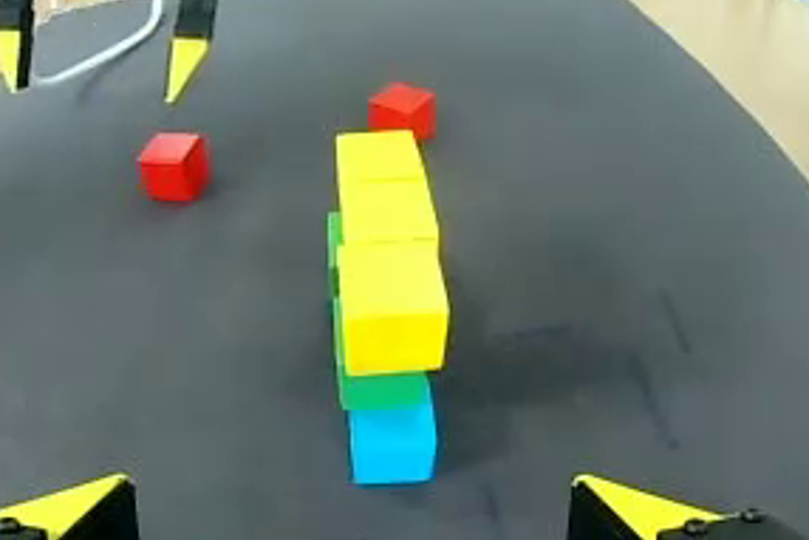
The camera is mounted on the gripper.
**Question:** How wide is the yellow cube seen at column 391, row 284, so I know how far to open the claw?
**Answer:** 2.9 centimeters

**Question:** What is the Euclidean distance between the small red cube seen at column 176, row 156 and the yellow cube seen at column 391, row 284?
**Answer:** 20.4 centimeters

**Question:** Depth-wise, the yellow cube seen at column 391, row 284 or the small red cube seen at column 176, row 156: which comes first?
**Answer:** The yellow cube

